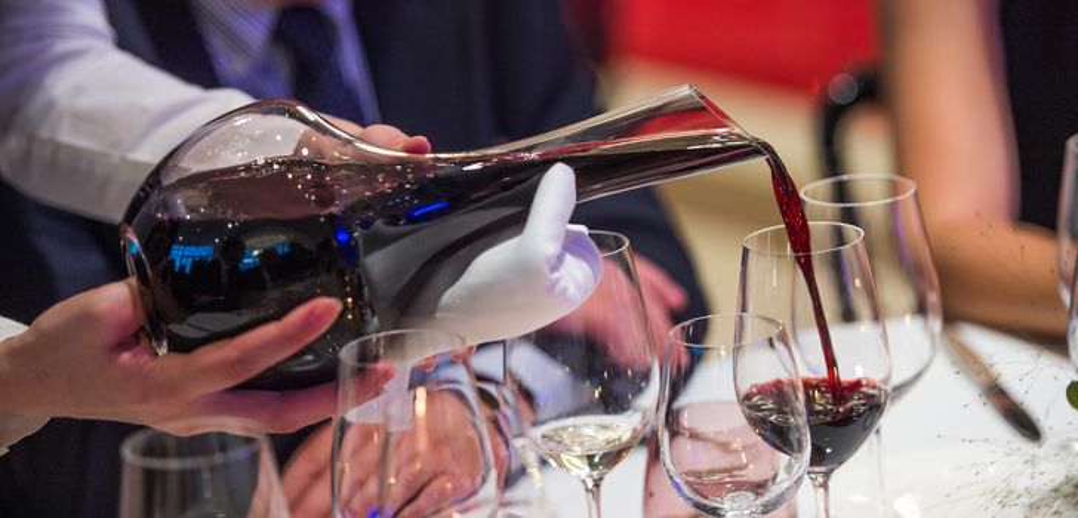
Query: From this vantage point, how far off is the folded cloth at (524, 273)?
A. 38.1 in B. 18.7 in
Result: A. 38.1 in
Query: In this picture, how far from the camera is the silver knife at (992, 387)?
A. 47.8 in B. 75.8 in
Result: A. 47.8 in
